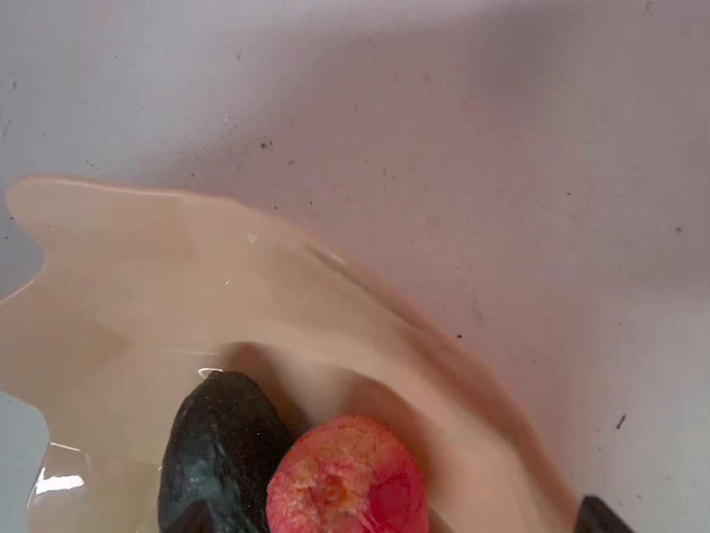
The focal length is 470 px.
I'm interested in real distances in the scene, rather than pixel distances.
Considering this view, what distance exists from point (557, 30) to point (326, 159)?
12.6 cm

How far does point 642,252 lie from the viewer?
0.605 feet

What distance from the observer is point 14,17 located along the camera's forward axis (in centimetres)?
37.2

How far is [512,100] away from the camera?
21.3 centimetres

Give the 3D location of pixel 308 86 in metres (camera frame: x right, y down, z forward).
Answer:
(-0.024, -0.093, 0.260)

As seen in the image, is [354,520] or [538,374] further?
[538,374]

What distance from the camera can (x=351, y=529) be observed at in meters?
0.152

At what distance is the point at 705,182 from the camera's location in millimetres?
177

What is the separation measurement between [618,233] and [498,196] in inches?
2.09

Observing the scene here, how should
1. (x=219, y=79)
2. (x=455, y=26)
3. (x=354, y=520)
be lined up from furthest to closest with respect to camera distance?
(x=219, y=79), (x=455, y=26), (x=354, y=520)

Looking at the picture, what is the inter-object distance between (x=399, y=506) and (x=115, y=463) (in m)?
0.151

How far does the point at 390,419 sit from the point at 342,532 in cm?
4.2

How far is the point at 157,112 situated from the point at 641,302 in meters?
0.289

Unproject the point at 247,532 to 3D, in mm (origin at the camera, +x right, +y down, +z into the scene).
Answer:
(-40, 95, 184)

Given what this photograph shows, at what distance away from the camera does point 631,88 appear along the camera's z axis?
19.2 cm

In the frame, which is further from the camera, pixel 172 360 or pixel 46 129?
pixel 46 129

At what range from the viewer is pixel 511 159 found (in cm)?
21.0

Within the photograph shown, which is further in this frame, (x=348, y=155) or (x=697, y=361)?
(x=348, y=155)

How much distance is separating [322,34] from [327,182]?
0.262 feet

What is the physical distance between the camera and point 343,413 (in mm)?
191

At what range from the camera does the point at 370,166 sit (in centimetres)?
23.9

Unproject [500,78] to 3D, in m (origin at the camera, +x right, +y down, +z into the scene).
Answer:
(0.070, -0.084, 0.216)

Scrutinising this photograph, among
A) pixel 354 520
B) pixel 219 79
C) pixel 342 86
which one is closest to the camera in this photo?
pixel 354 520
